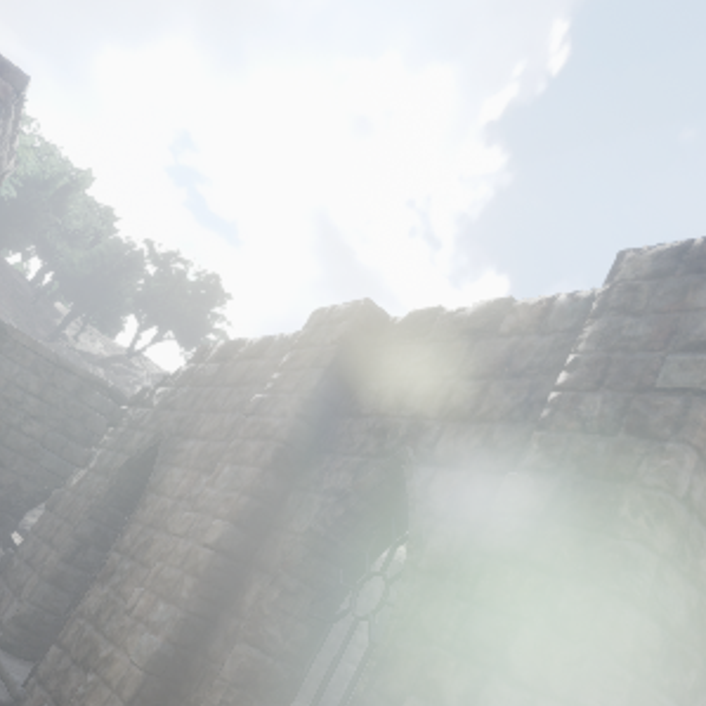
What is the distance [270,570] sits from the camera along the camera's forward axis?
24.9 ft

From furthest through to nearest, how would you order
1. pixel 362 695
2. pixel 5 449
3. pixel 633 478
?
pixel 5 449
pixel 362 695
pixel 633 478

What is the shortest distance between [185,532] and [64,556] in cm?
497

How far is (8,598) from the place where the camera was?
43.8ft

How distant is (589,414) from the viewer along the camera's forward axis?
496 centimetres

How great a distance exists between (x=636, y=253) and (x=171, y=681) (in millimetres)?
6017

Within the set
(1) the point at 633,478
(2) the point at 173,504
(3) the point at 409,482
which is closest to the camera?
(1) the point at 633,478

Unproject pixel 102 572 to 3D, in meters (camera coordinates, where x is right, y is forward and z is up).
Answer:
(-3.47, 10.96, -3.18)

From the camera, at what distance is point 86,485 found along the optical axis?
1408cm

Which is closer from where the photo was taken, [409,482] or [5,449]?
[409,482]

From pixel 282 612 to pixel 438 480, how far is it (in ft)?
6.99

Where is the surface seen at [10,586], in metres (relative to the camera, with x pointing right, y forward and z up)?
(-5.86, 13.65, -4.16)

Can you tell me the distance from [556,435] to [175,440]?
8.17m

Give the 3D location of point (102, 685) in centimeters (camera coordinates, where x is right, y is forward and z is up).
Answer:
(-257, 796, -352)

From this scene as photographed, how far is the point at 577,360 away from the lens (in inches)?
213

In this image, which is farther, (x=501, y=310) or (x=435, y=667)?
(x=501, y=310)

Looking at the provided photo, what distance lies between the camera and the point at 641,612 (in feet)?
12.9

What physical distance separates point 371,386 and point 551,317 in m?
2.45

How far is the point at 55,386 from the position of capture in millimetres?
18284

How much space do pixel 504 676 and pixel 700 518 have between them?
1.50 meters

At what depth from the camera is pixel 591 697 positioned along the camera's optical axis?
3.69 meters

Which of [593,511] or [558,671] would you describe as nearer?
[558,671]

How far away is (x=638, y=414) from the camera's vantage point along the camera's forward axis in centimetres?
463
